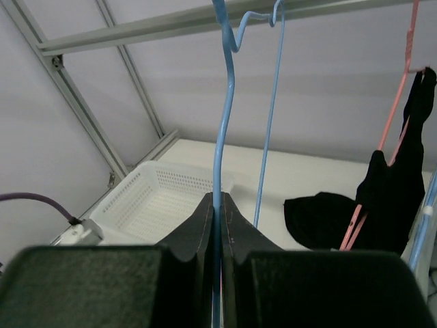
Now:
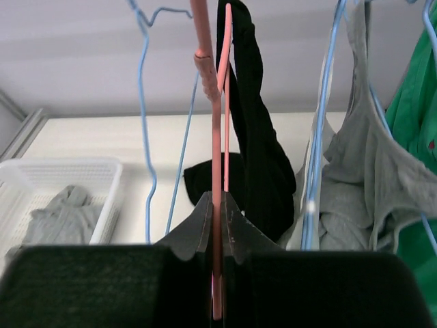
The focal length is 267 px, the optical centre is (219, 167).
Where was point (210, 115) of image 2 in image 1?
[319, 157]
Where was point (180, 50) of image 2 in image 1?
[304, 96]
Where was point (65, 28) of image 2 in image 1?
[215, 71]
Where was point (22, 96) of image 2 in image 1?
[166, 119]
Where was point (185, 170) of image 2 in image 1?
[286, 200]
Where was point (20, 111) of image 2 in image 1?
[161, 130]
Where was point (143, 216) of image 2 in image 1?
hidden
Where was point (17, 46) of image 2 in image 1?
[177, 82]
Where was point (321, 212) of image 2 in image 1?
[434, 268]
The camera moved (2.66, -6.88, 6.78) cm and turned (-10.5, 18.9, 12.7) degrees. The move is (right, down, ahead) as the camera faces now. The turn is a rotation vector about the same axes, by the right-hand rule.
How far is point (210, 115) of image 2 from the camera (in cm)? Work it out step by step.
Match in image 1: (319, 157)
Lens distortion: small
Corrected for the turn = (319, 157) rotated by (10.5, -18.9, -12.7) degrees = (219, 98)
Shift in y = 98 − 115 = -17 px
Pixels from centre = 98 − 167 = -69 px
Depth = (focal length × move down − pixels from centre × move ahead) ÷ shift = (267 × (-6.88) − (-69) × 6.78) ÷ (-17) = (-1836.96 − (-467.82)) ÷ (-17) = -1369.14 ÷ (-17) = 80.5 cm
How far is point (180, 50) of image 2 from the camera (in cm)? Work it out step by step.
Match in image 1: (304, 96)
Lens distortion: small
Corrected for the turn = (304, 96) rotated by (10.5, -18.9, -12.7) degrees = (193, 36)
Shift in y = 36 − 50 = -14 px
Pixels from centre = 36 − 167 = -131 px
Depth = (focal length × move down − pixels from centre × move ahead) ÷ shift = (267 × (-6.88) − (-131) × 6.78) ÷ (-14) = (-1836.96 − (-888.18)) ÷ (-14) = -948.78 ÷ (-14) = 67.8 cm
